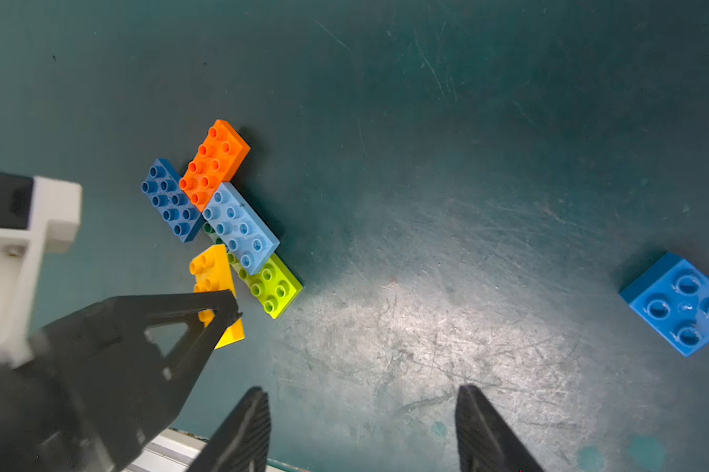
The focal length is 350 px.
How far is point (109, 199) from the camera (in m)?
0.362
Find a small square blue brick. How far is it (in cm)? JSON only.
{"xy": [680, 302], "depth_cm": 17.0}
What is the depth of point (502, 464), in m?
0.067
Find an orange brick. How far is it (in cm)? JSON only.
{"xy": [220, 155], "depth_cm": 27.6}
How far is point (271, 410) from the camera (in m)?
0.292
